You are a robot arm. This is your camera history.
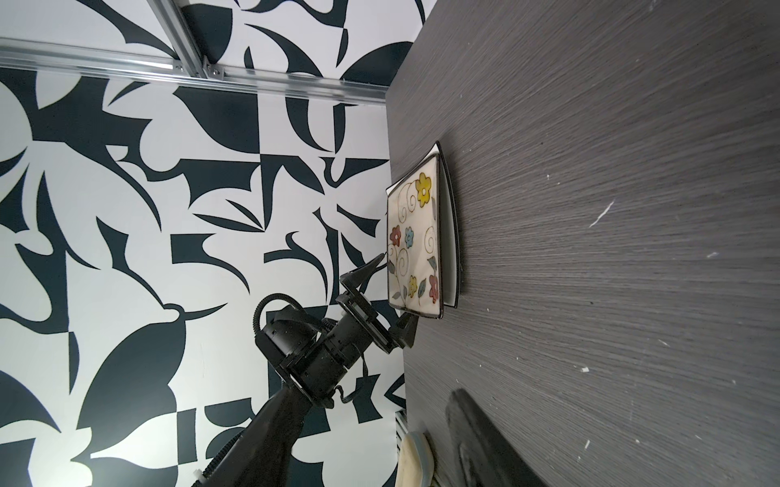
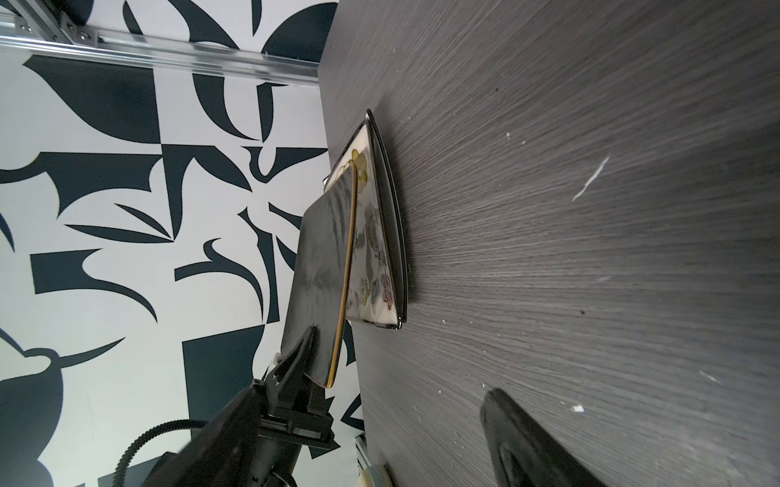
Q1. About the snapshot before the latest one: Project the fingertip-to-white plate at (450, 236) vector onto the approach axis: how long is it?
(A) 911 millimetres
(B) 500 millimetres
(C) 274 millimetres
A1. (C) 274 millimetres

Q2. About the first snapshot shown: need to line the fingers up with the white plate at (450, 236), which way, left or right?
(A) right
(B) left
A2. (A) right

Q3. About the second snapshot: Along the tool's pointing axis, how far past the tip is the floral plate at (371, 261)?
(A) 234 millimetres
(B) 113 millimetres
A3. (A) 234 millimetres

